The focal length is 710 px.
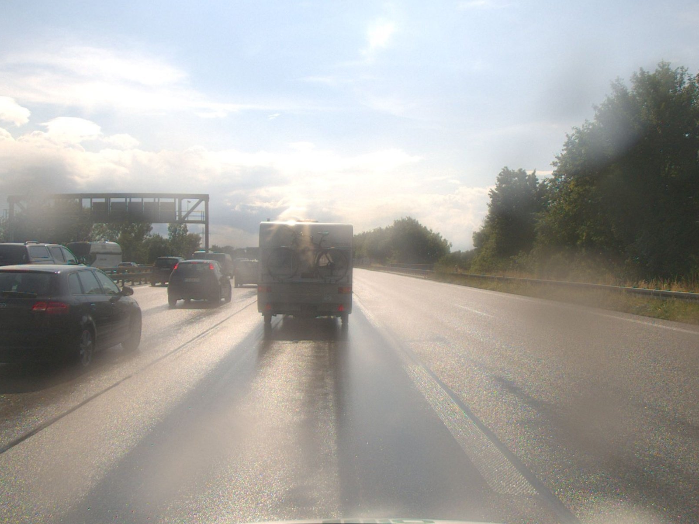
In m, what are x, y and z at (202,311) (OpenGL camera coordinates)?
(-4.33, -1.38, -20.67)

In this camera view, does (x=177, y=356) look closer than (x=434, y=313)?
Yes

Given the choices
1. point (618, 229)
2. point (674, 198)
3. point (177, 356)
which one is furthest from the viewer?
point (618, 229)

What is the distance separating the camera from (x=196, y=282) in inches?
879

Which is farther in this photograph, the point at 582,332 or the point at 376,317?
the point at 376,317

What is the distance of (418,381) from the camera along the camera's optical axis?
897 cm

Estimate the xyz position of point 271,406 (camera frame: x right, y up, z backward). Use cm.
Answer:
(-82, -146, -746)

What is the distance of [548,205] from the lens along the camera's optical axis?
49975 mm

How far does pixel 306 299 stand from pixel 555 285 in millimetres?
20344

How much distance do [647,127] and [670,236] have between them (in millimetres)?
4981

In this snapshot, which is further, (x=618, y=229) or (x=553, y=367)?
(x=618, y=229)

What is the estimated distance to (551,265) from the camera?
40.3 metres

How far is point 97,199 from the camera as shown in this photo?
7306cm

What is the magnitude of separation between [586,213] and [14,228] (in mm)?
58461

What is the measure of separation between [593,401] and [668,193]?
84.8 feet

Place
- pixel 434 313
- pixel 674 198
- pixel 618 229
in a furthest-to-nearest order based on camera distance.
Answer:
pixel 618 229
pixel 674 198
pixel 434 313

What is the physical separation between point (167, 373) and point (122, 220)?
67.9m

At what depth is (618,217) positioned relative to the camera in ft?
113

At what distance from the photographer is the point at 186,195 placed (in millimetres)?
73340

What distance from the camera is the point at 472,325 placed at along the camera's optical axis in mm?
17382

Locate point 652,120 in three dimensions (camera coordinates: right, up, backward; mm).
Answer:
(13093, 5836, -30587)

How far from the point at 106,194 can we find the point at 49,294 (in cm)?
6827

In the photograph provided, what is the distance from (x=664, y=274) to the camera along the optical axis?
95.0 ft
